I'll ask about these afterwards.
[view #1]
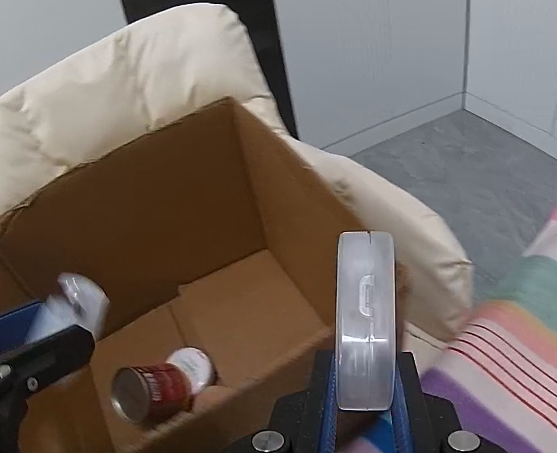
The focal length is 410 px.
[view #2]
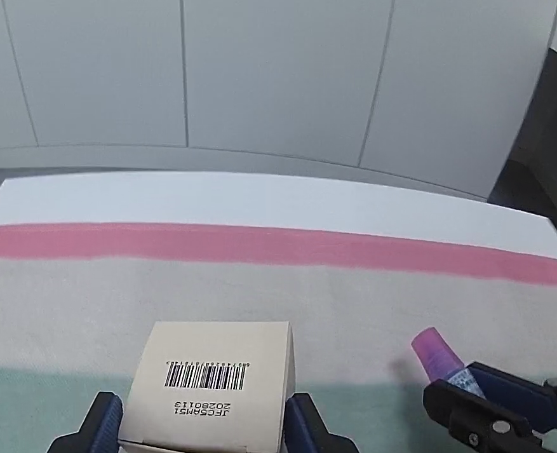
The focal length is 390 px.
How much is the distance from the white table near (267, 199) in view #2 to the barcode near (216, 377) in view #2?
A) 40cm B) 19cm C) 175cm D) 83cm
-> B
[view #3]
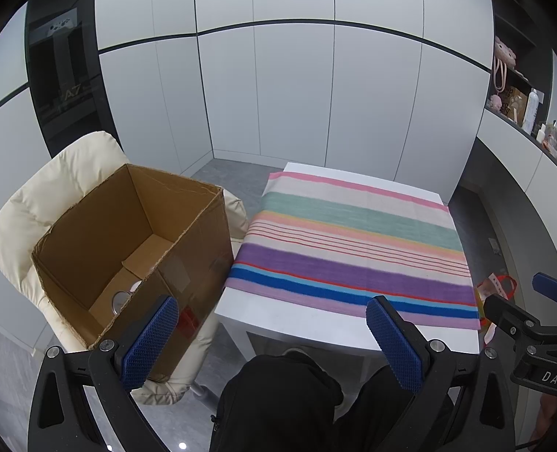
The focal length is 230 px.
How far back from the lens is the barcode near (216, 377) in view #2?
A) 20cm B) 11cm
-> B
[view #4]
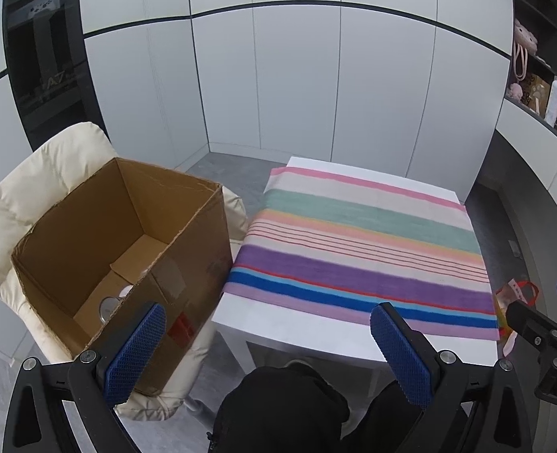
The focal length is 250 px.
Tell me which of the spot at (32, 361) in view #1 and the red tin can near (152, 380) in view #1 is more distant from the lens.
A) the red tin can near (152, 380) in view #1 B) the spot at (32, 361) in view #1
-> A
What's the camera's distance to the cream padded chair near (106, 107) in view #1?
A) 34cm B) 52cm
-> B
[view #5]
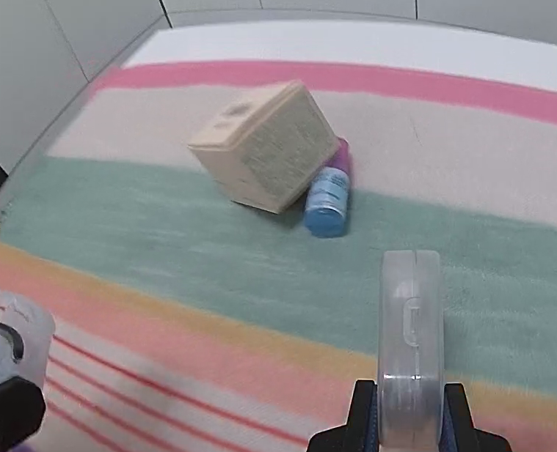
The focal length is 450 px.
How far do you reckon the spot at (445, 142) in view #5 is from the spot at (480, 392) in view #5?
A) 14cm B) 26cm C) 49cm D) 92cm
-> A
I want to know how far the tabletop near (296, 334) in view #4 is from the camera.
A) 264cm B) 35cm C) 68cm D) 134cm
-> B
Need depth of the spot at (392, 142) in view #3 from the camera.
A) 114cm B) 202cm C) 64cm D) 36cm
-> A
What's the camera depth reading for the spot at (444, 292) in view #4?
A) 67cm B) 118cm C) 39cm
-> C
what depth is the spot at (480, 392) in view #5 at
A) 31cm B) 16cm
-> B
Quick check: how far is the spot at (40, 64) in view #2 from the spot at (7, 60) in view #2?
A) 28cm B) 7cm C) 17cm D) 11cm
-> D
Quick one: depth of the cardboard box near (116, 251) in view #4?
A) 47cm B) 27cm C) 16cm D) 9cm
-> A
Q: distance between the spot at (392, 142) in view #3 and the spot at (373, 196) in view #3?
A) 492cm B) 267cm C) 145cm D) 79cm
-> D
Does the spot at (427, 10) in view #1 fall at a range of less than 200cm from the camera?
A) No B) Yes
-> B
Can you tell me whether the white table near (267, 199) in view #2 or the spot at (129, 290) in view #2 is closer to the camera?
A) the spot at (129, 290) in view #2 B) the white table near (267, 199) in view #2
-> A
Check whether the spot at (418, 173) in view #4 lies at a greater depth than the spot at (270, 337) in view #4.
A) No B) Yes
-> B
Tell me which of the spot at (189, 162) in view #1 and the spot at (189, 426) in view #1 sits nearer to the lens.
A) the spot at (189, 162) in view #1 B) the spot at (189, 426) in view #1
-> B
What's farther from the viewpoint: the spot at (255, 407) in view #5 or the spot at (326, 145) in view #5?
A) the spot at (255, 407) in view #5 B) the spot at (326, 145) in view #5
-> B
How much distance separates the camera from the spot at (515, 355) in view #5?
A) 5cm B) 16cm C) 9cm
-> B
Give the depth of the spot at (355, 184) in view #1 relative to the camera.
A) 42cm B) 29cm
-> A
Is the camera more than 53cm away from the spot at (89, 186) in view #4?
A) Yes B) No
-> B
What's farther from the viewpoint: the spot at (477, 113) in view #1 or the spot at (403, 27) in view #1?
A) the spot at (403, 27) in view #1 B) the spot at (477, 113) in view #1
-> B
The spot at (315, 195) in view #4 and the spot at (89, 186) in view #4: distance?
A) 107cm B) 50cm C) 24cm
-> B
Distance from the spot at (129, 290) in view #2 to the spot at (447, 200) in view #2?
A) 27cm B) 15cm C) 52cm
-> A
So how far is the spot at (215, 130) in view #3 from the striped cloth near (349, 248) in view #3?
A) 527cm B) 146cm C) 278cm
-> B
